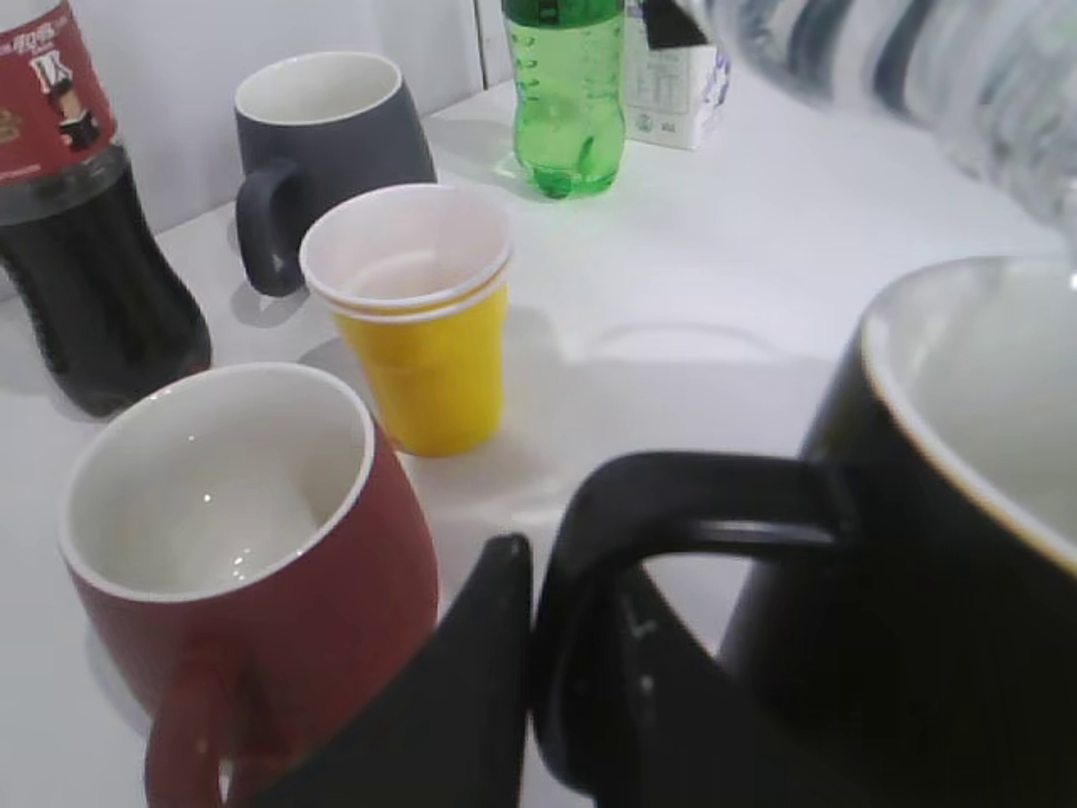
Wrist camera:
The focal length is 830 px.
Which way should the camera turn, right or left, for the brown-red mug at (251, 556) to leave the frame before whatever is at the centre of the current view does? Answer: right
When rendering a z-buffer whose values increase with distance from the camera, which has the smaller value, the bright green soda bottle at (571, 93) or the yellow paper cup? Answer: the yellow paper cup
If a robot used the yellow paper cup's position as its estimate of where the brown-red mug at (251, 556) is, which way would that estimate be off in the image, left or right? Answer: right
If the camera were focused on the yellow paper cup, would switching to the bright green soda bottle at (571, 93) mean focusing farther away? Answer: yes
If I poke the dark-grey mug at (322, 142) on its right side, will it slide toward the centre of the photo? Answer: no
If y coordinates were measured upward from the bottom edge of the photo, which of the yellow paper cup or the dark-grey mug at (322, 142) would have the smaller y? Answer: the yellow paper cup
